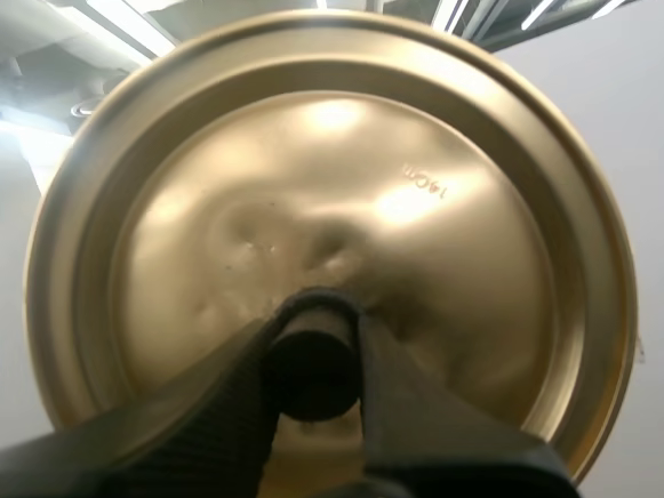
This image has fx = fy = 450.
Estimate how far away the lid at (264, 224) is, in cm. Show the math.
Physical size ~ 16.8 cm
Endpoints: (43, 203), (631, 261)
Size in pixels = sqrt((631 - 43)**2 + (261 - 203)**2) = 591 px
Distance from the camera = focal length * physical size / size in pixels = 450 * 16.8 / 591 = 12.8 cm
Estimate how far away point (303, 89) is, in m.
0.13
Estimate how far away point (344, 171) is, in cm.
13.4
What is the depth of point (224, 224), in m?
0.14
